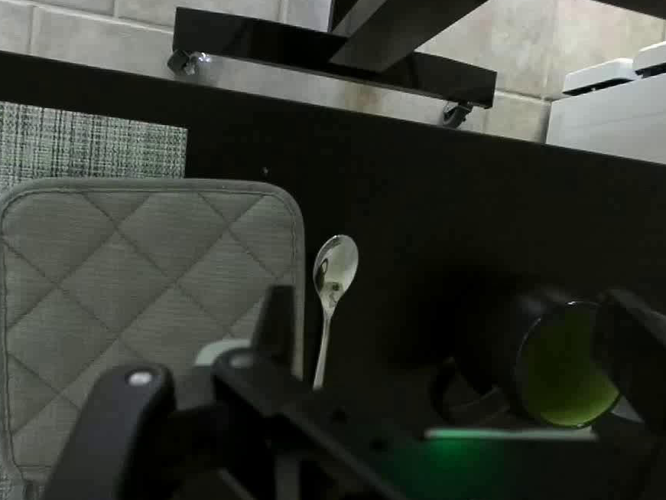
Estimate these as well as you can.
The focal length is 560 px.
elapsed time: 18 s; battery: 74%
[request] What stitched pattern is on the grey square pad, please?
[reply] Diagonal, diamond-shaped quilting
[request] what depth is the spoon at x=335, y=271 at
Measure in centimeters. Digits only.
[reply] 42.2
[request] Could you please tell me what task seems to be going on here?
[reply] A gripper seems to be handling items on a table, though the exact task isn't clear.
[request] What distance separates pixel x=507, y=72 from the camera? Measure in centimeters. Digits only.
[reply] 127.9
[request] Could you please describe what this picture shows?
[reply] A dark tabletop seen from above holds a grey quilted pad, a woven mat, a metal spoon and a dark mug with a green interior, with black gripper parts in the foreground and a tiled floor beyond.
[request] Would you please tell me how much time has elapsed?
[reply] The elapsed time is 18 seconds.
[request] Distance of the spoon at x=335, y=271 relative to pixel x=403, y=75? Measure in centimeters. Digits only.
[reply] 75.5
